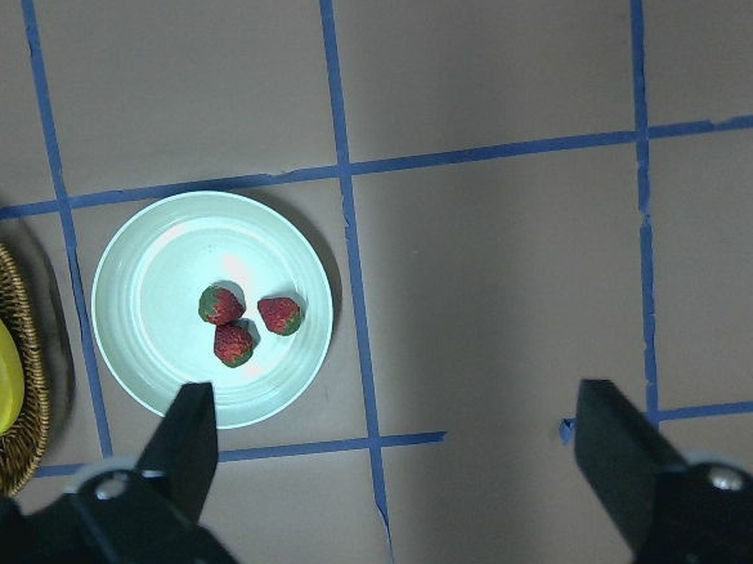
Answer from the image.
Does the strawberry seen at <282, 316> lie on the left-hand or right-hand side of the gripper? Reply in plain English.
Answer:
My answer: left.
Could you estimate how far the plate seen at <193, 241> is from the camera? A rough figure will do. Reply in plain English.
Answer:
The depth is 0.50m.
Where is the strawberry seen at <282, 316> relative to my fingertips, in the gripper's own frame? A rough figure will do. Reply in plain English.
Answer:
It's 0.07m left, 0.08m down and 0.31m forward.
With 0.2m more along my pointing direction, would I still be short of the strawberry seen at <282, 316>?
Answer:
yes
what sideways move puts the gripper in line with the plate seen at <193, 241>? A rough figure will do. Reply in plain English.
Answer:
It's 0.15m left.
